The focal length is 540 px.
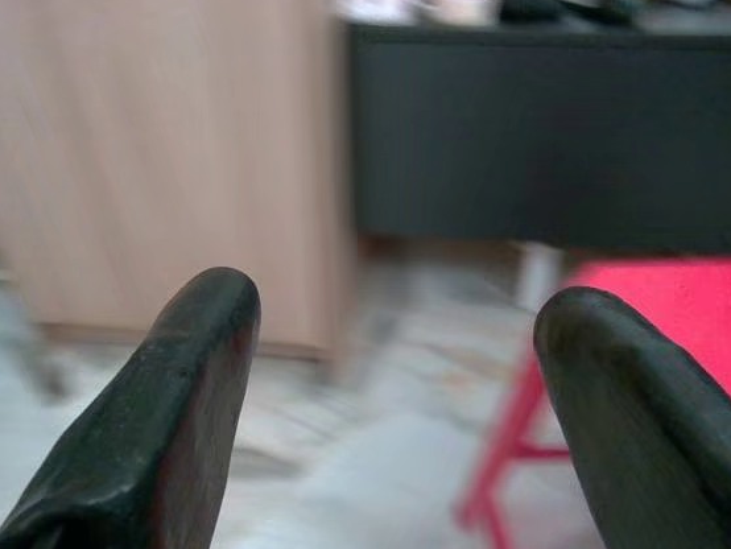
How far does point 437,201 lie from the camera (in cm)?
90.3

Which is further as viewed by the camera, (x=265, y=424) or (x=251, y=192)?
(x=265, y=424)

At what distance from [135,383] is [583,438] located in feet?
0.231

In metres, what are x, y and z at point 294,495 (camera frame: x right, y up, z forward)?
(-0.105, -0.328, 0.785)

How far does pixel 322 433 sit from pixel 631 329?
839 millimetres

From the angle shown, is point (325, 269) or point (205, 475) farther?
point (325, 269)

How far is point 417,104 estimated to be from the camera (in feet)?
2.697

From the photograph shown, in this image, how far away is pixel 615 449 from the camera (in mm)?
78

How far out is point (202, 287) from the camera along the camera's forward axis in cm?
9.4

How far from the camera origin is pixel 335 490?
0.790 m

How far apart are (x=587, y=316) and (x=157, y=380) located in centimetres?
6.7

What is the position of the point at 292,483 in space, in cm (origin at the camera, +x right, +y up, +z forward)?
(-11.1, -31.6, 80.0)

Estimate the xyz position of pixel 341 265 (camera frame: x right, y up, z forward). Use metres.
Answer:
(-0.042, 0.015, 0.931)

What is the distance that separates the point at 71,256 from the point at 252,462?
440 millimetres

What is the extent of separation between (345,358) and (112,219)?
18.45 inches

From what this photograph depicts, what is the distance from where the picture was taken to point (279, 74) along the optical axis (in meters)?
0.637

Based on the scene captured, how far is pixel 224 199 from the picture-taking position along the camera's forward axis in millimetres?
759

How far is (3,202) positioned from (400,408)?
0.712 meters

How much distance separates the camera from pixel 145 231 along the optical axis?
810 millimetres

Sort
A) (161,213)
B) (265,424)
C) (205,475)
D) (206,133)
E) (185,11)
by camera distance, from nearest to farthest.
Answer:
(205,475) < (185,11) < (206,133) < (161,213) < (265,424)

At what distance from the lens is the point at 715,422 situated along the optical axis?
0.062m

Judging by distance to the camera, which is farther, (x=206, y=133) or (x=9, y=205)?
(x=9, y=205)

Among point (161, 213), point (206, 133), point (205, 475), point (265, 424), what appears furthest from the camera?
point (265, 424)
